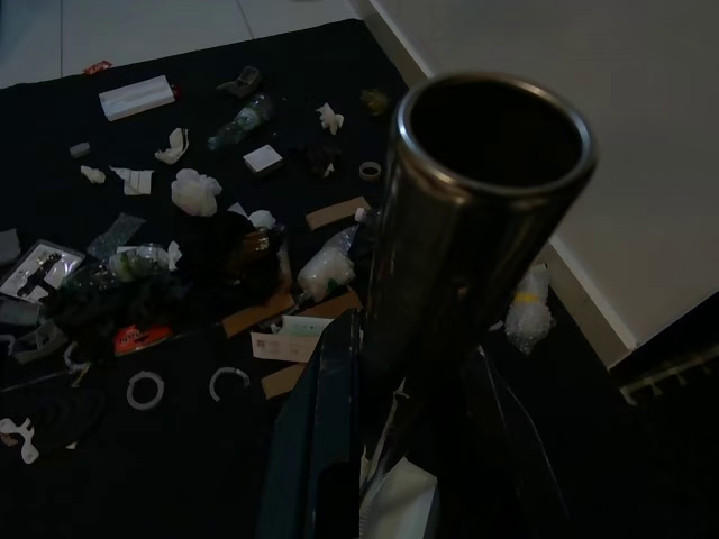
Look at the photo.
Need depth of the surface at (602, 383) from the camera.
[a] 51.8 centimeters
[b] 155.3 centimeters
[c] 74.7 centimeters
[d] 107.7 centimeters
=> [c]
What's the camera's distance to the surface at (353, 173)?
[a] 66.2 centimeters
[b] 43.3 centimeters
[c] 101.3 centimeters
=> [c]
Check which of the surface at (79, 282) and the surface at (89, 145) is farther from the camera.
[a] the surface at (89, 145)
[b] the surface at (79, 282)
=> [a]
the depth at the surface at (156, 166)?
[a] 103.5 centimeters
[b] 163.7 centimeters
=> [a]
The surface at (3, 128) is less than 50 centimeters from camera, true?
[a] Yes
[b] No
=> [b]
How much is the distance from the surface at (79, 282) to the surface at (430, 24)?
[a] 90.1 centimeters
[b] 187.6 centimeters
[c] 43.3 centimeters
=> [a]
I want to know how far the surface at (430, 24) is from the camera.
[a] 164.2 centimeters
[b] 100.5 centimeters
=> [b]
